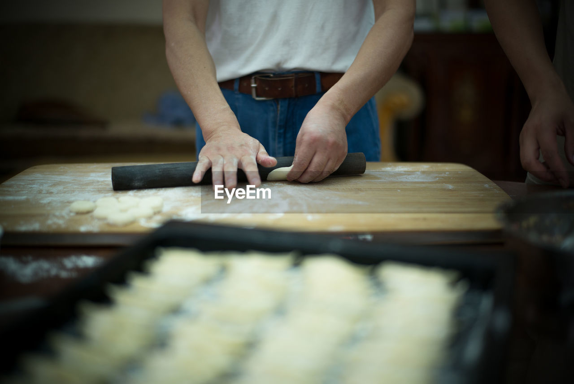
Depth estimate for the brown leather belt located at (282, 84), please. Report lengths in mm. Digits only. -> 1068
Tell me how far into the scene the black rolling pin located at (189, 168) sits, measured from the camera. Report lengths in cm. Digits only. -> 93.3
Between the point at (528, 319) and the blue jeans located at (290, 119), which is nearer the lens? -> point at (528, 319)
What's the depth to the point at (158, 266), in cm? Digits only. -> 63.3
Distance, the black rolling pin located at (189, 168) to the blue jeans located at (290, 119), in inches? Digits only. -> 10.5
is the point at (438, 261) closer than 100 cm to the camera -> Yep.
